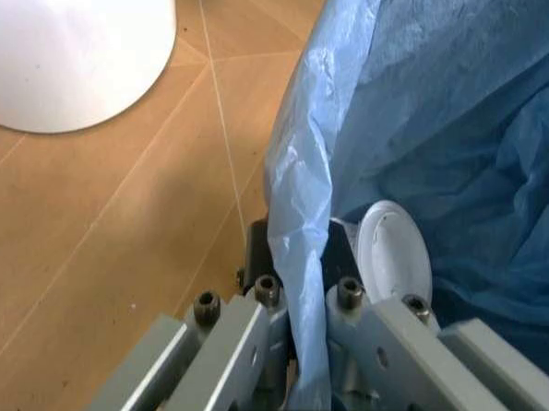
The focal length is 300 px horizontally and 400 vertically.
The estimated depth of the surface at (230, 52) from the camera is 53.6 centimeters.
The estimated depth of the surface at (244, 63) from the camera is 53.4 centimeters.
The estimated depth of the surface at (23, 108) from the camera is 38.3 centimeters.
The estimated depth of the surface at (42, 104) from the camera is 38.2 centimeters.
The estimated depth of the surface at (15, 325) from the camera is 34.4 centimeters.
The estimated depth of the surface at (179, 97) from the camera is 48.7 centimeters.
